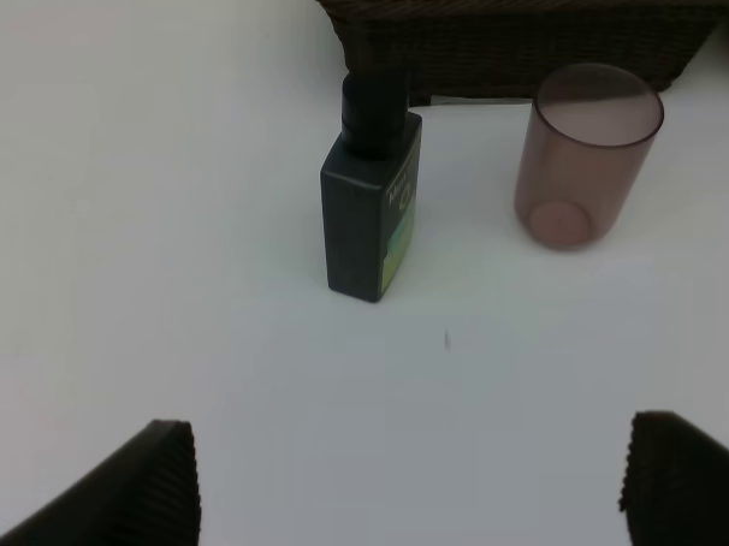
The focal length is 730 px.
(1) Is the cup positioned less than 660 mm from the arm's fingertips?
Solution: yes
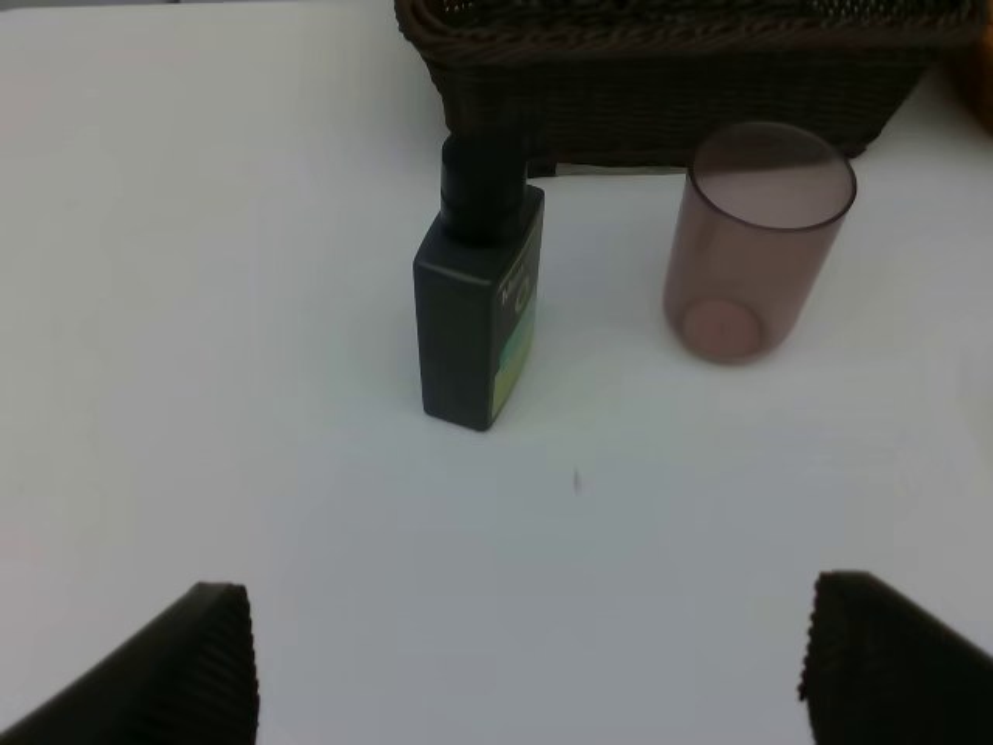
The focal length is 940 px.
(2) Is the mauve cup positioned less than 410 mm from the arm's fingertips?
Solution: yes
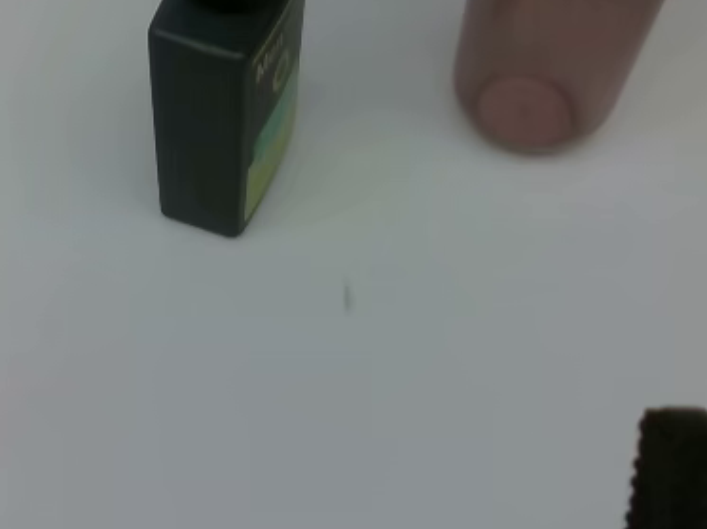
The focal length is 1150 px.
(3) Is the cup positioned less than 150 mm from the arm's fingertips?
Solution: no
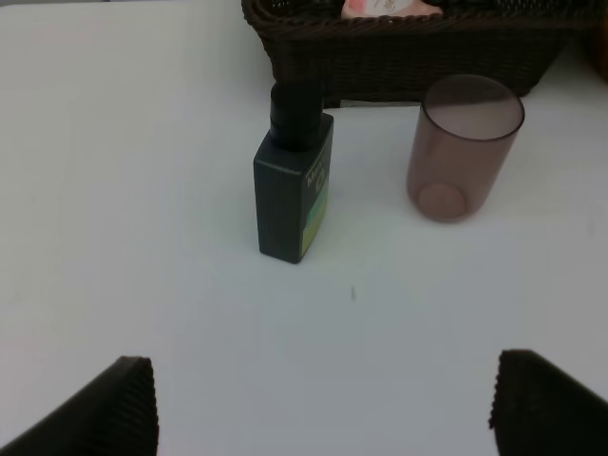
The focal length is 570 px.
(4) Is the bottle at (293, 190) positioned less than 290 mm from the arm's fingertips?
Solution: yes
